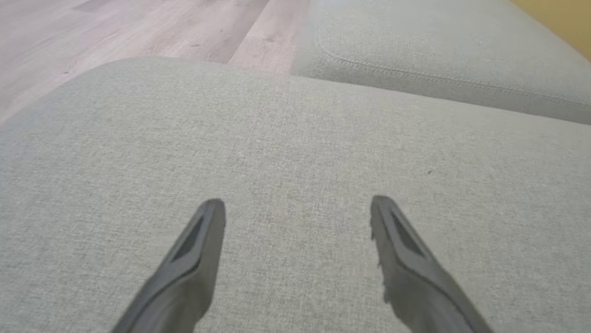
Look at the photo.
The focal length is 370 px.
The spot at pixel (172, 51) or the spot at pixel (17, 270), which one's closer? spot at pixel (17, 270)
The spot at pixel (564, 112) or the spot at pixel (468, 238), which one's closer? spot at pixel (468, 238)
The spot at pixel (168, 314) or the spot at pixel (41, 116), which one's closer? spot at pixel (168, 314)
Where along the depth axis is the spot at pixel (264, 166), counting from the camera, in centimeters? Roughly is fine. 26
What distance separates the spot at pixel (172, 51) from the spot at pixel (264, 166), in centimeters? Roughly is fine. 120
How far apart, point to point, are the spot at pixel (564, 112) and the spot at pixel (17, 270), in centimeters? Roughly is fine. 69
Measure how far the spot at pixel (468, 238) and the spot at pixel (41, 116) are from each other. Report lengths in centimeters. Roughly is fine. 34
